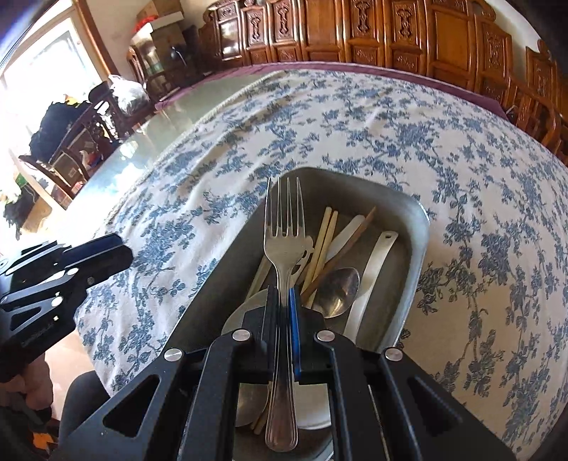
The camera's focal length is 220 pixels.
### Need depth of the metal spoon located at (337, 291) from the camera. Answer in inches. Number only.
6.1

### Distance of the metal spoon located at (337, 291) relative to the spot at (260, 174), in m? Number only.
0.177

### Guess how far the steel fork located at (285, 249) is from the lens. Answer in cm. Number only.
14.2

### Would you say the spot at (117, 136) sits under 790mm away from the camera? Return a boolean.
false

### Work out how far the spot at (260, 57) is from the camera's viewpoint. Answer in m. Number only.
1.077

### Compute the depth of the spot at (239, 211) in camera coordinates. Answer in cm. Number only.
23.7

